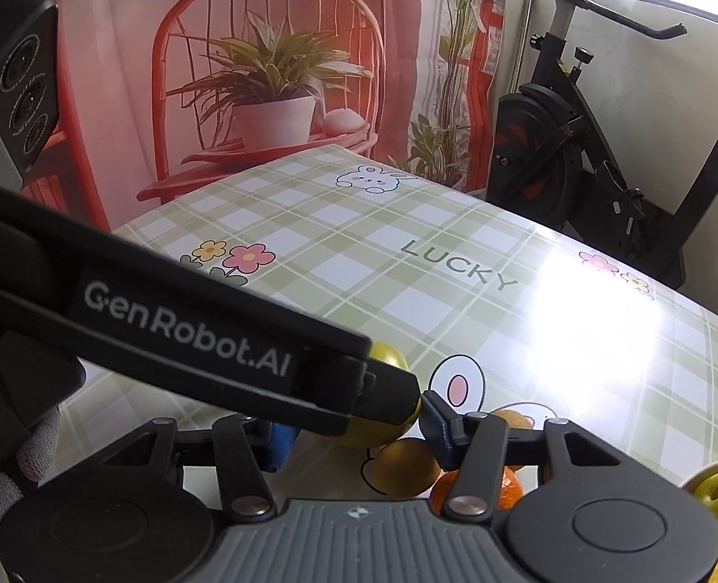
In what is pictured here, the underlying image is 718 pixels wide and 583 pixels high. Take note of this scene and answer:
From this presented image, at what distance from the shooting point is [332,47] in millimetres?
542

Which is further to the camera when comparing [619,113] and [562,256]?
[619,113]

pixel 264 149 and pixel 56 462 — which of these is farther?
pixel 264 149

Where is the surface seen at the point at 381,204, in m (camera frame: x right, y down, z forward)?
(0.022, -0.085, 0.358)

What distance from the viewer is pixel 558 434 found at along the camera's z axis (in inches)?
3.07

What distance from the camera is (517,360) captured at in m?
0.201

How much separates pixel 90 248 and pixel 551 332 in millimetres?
243

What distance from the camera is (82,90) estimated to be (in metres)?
0.366

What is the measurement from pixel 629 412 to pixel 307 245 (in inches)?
10.31

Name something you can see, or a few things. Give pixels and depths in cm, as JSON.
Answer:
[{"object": "small yellowish fruit", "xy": [405, 469], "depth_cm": 13.0}, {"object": "tangerine", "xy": [511, 489], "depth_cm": 11.1}]

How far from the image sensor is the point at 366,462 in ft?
0.507

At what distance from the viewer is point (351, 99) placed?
609mm

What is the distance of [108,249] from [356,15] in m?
0.685

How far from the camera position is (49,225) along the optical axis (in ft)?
0.131

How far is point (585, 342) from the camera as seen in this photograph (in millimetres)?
209

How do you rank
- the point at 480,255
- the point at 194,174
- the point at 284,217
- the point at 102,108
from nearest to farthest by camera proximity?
1. the point at 480,255
2. the point at 284,217
3. the point at 102,108
4. the point at 194,174

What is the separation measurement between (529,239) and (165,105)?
536 millimetres

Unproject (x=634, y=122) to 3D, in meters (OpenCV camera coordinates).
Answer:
(0.892, -0.559, 0.862)
